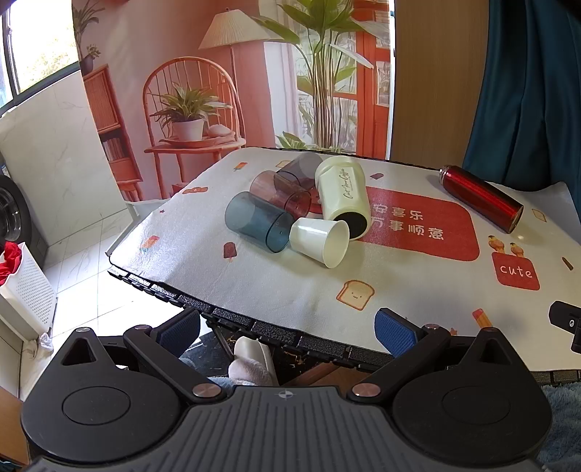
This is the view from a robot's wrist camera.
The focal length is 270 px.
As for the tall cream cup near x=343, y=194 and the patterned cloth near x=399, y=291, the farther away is the tall cream cup.
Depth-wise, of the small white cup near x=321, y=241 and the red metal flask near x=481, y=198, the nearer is the small white cup.
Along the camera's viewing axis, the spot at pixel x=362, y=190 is 40 cm out.
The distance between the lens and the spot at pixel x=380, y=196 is 50 cm.
